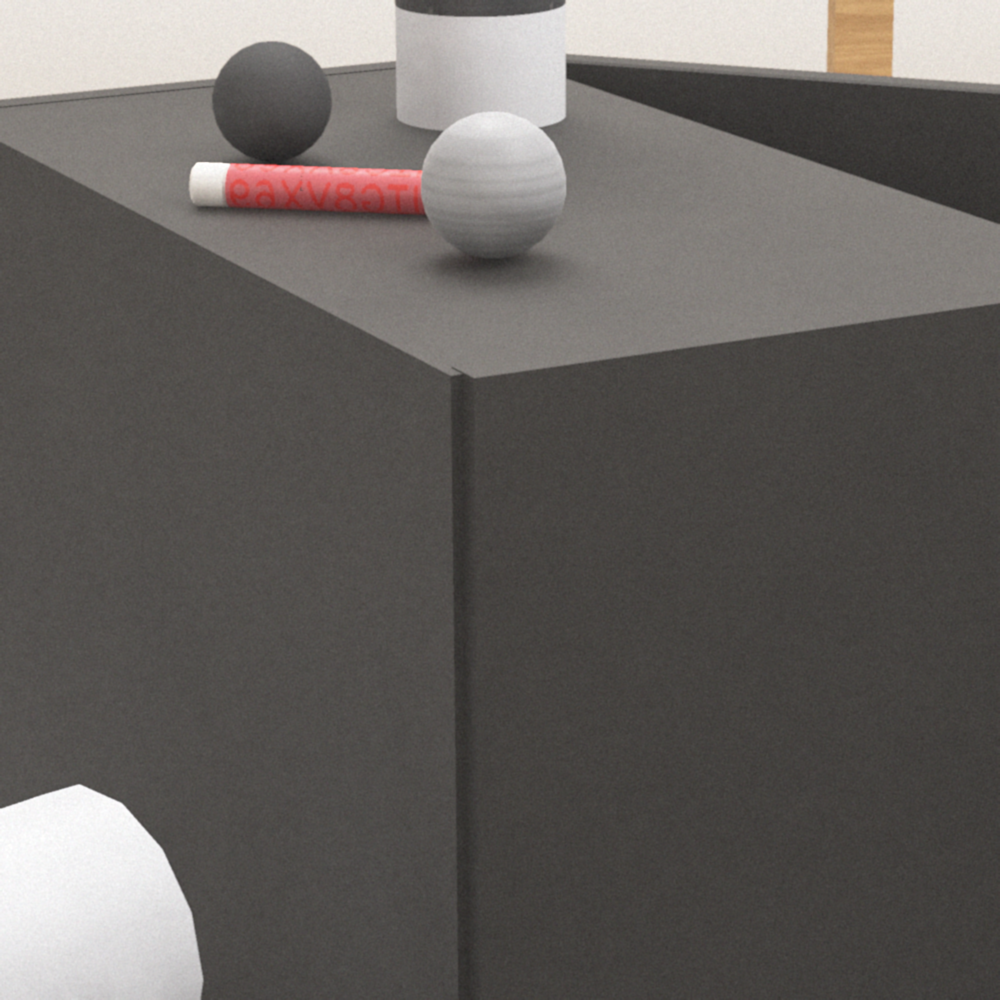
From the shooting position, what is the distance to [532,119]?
1217mm

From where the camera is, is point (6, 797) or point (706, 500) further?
point (6, 797)

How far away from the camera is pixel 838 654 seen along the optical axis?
98.1 centimetres

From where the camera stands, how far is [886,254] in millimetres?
1033

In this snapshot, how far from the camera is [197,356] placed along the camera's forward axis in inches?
41.98

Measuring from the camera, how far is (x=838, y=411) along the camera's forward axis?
95.9cm

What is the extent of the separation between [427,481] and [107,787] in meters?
0.311

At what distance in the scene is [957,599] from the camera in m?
0.995

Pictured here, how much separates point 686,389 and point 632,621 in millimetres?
65

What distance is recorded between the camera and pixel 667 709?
959mm

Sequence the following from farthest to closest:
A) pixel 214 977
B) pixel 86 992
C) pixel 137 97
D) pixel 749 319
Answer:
1. pixel 137 97
2. pixel 214 977
3. pixel 749 319
4. pixel 86 992

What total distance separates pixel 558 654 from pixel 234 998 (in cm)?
23.8

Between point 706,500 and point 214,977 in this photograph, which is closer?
point 706,500

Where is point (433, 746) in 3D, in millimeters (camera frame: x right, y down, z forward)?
(-18, 67, 951)

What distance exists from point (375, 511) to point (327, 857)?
12.3cm

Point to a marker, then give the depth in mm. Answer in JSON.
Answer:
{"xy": [307, 188], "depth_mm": 1088}

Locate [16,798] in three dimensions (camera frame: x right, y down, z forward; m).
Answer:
(-0.179, 0.110, 1.294)

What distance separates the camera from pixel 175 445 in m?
1.094
